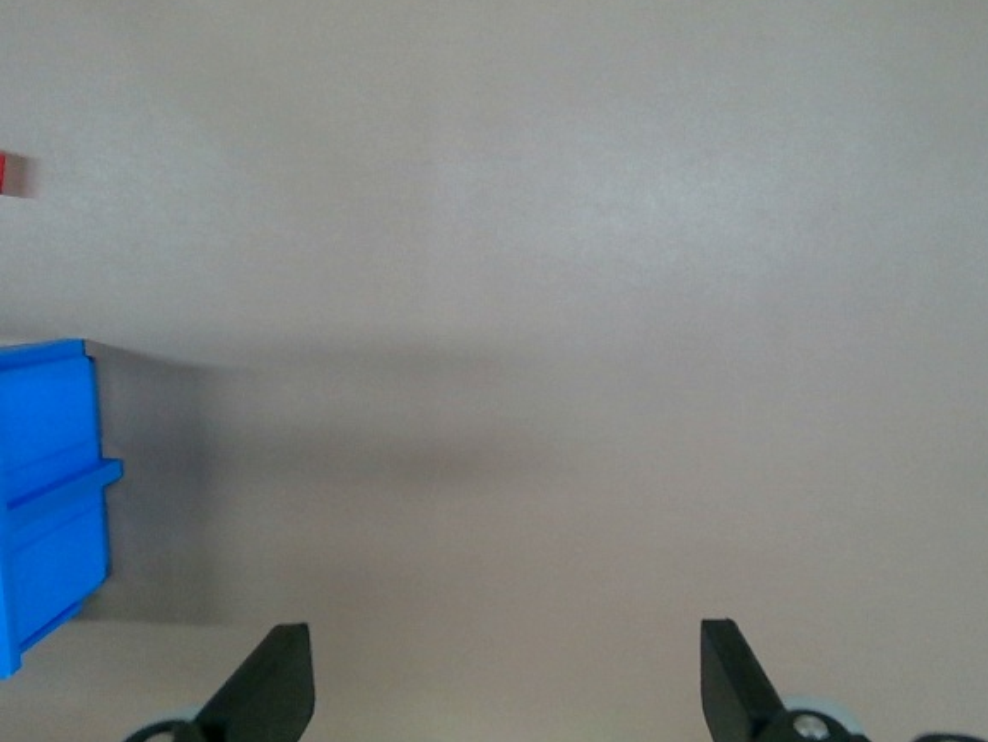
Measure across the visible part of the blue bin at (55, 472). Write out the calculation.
Actual span ≈ 24.8 cm
Edges: (60, 342), (60, 623)
Apparent span = 623 − 342 = 281 px
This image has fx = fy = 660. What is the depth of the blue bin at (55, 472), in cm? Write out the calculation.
Distance = focal length × actual span / apparent span = 660 × 24.8 / 281 = 58.2 cm
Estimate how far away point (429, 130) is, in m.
0.578
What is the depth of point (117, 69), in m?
0.565
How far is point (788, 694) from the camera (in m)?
0.689
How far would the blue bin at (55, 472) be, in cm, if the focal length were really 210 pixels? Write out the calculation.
Distance = focal length × actual span / apparent span = 210 × 24.8 / 281 = 18.5 cm
